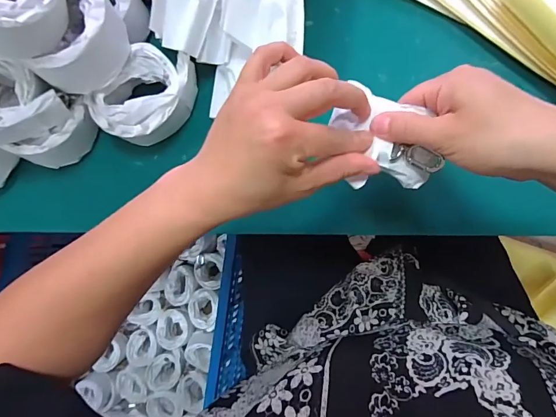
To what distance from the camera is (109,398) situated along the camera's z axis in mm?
1084

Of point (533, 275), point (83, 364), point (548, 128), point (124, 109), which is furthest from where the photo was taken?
point (533, 275)

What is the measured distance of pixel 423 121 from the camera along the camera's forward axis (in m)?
0.240

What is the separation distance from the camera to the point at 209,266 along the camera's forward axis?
1.089 m

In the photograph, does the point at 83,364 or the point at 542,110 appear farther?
the point at 83,364

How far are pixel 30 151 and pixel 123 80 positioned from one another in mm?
116

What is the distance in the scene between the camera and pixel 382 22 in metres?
0.403

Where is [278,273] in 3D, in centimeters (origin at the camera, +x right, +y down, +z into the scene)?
(0.1, 9.8, 58.2)

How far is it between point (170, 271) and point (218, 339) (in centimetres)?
38.9

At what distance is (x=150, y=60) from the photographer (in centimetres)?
39.6

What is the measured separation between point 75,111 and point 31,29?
0.335 feet

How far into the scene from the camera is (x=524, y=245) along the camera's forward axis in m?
0.998

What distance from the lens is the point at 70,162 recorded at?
0.445m

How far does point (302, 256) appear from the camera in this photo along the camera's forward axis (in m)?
0.605

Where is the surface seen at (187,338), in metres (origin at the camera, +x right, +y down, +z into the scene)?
(-0.247, 0.357, 1.068)

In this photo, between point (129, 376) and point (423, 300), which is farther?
point (129, 376)

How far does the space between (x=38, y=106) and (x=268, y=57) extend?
0.243m

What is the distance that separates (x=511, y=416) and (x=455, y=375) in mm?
35

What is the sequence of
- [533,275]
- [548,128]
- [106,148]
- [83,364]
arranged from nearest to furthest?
[548,128] < [83,364] < [106,148] < [533,275]

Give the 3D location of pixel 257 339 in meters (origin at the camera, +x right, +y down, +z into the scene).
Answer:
(-0.025, 0.164, 0.482)

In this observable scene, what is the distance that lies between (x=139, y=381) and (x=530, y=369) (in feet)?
3.523

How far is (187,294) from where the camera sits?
1.069 metres

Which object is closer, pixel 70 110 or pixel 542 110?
pixel 542 110
